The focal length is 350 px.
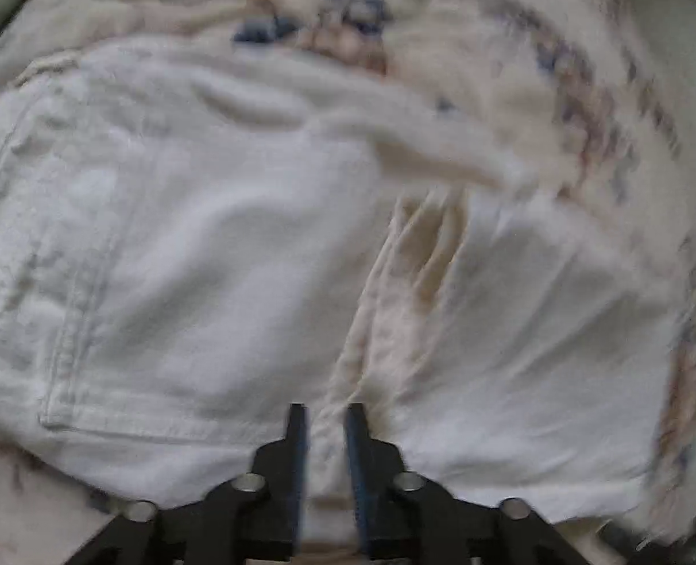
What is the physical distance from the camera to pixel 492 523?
0.061 meters

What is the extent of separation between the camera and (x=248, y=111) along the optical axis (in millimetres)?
140

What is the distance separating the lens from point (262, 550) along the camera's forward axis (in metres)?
0.056

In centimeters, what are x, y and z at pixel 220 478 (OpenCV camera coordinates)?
(-4.8, 7.4, 11.2)

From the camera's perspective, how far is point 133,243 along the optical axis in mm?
115

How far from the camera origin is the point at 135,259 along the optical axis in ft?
0.372

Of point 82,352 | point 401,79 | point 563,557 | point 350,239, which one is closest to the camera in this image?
point 563,557

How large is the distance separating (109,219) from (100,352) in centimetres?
5.1

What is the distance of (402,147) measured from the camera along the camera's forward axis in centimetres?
15.2

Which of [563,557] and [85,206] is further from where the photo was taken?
[85,206]

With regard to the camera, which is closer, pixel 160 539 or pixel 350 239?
pixel 160 539

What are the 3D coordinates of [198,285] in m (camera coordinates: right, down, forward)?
(-0.055, 0.000, 0.120)

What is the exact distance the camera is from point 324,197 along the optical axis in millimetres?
142

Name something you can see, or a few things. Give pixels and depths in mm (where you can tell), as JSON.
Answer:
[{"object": "white pants", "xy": [182, 276], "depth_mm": 118}, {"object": "floral blanket", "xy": [435, 18]}, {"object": "back pocket", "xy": [102, 299], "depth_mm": 106}]

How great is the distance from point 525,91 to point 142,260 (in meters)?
0.307

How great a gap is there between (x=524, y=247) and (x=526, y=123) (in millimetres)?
147

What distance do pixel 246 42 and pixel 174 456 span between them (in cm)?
22.5

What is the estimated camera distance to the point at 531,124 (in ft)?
0.783
